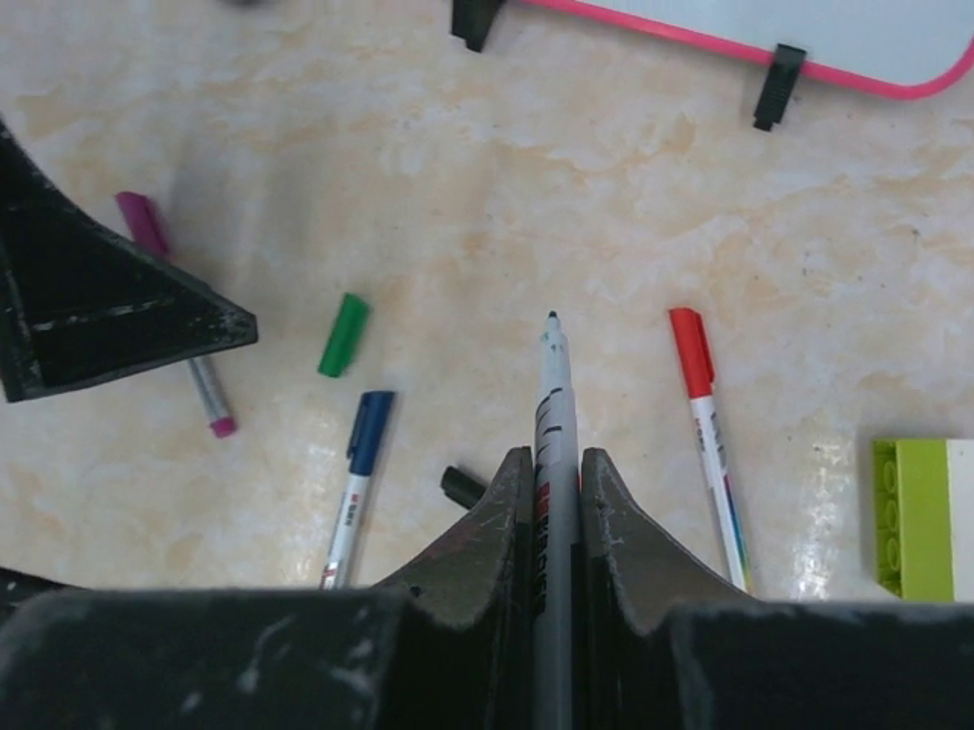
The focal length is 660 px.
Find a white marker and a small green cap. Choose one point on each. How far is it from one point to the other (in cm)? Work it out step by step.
White marker: at (556, 422), depth ~ 14.9 cm
Small green cap: at (350, 320), depth ~ 31.8 cm
Difference across the image ~ 11.2 cm
Depth difference = 31.8 - 14.9 = 16.9 cm
Straight-line distance = sqrt(difference across the image**2 + depth difference**2) = sqrt(11.2**2 + 16.9**2) = 20.3 cm
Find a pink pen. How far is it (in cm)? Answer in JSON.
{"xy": [136, 204], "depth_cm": 34.0}
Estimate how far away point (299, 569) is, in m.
0.319
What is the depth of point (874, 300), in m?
0.298
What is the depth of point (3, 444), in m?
0.346
